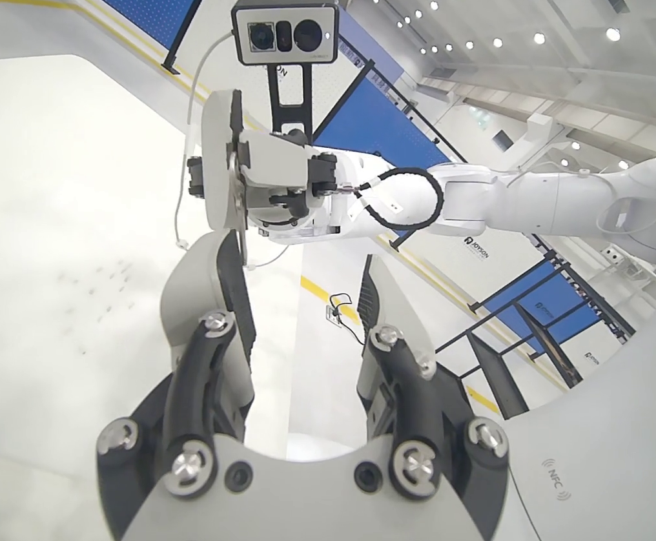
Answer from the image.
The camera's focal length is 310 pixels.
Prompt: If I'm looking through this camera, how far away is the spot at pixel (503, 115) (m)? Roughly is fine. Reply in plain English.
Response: The depth is 5.6 m.

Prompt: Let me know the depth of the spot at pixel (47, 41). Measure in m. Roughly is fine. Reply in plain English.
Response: About 1.6 m from the camera.

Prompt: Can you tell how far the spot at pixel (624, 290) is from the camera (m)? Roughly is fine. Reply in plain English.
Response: About 4.0 m from the camera.

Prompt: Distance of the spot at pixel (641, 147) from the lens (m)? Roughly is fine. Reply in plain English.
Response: The spot at pixel (641, 147) sits about 4.0 m away.

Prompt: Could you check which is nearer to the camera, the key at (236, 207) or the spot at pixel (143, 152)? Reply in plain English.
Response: The key at (236, 207), by the look of it.

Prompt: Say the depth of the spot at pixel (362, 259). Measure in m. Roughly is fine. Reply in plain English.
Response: I'd estimate 2.9 m.

